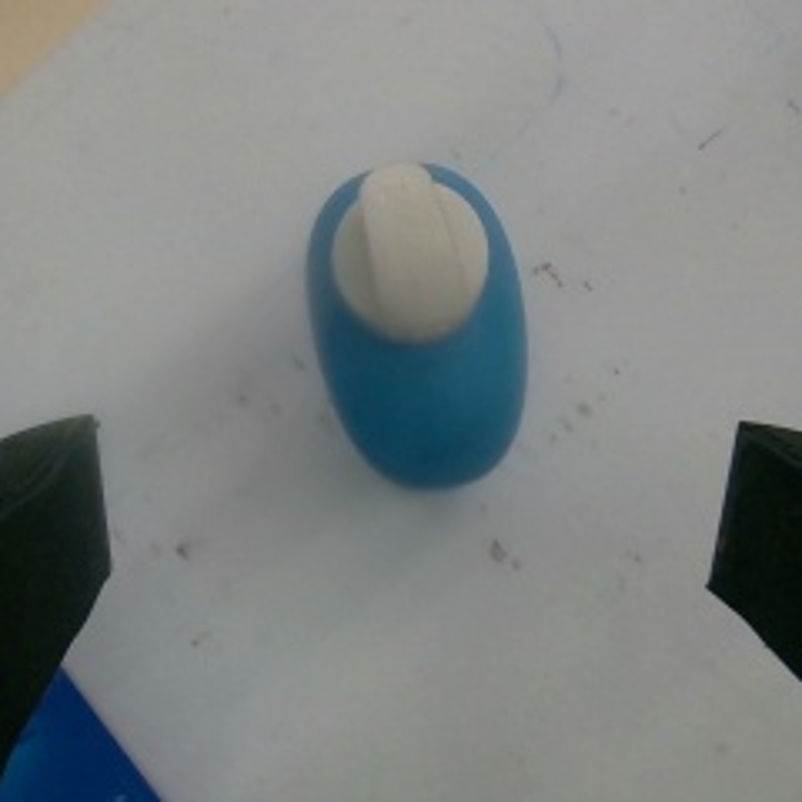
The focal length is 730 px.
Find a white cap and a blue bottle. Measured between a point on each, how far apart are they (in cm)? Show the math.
White cap: at (409, 238), depth ≈ 14.5 cm
Blue bottle: at (416, 289), depth ≈ 14.7 cm
Gap in the image plane ≈ 1.0 cm
Depth gap = 14.7 - 14.5 = 0.2 cm
Distance = √(gap in the image plane² + depth gap²) = √(1.0² + 0.2²) = 1.0 cm
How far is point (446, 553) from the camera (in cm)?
32.8
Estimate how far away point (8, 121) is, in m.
0.378
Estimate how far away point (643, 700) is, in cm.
31.1
